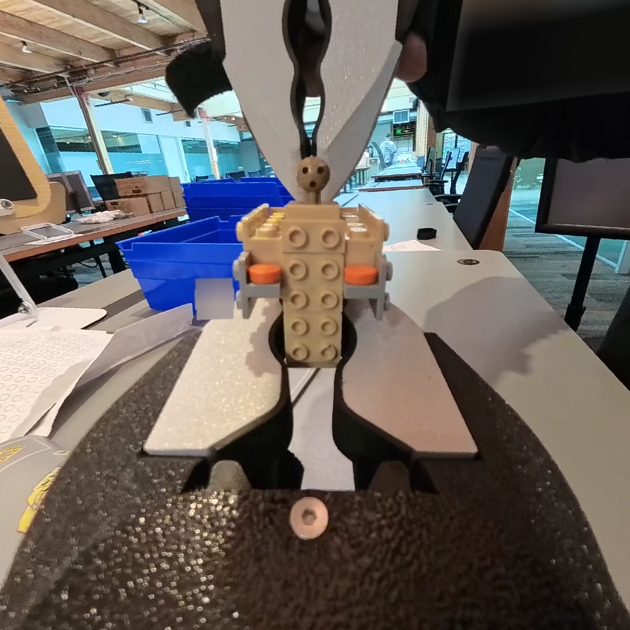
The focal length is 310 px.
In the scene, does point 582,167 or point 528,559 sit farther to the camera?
point 582,167

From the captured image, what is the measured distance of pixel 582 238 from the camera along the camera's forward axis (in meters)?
3.17

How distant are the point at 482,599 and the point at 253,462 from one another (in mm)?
46

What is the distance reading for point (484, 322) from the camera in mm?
348

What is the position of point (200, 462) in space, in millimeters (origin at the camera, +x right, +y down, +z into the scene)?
(-22, 29, 62)

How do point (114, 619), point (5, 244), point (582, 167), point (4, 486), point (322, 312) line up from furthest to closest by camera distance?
1. point (5, 244)
2. point (582, 167)
3. point (4, 486)
4. point (322, 312)
5. point (114, 619)

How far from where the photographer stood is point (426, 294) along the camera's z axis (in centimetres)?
42.9

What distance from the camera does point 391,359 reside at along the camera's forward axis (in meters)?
0.09

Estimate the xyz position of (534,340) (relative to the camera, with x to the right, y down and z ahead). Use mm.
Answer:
(216, 24, 310)

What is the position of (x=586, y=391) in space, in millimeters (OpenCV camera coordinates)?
(207, 58, 242)

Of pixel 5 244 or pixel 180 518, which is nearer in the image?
pixel 180 518

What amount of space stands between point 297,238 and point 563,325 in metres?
0.37

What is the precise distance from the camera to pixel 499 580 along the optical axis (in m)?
0.04

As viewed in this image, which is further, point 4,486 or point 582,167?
point 582,167

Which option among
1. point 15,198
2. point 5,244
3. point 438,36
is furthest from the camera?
point 5,244

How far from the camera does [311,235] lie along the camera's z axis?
75 mm

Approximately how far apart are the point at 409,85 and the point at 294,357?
0.25m

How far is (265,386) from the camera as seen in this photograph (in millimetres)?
77

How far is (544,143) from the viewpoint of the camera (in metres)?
0.28

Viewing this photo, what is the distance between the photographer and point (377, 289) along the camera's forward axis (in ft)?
0.26

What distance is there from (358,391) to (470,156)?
12.644ft

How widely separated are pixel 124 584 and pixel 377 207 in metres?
1.81

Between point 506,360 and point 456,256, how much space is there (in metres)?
0.34
